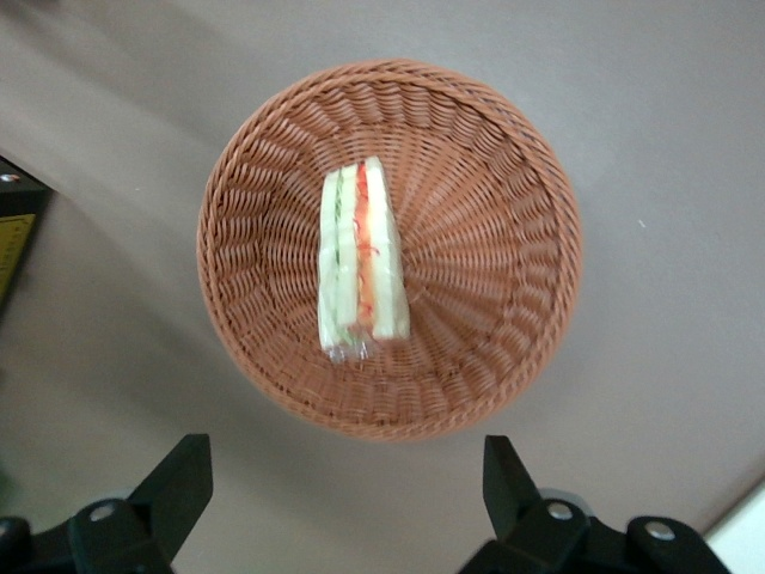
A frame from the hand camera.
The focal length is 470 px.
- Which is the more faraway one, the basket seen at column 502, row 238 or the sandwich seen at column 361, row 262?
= basket
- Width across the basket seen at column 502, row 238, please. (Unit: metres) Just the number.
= 0.288
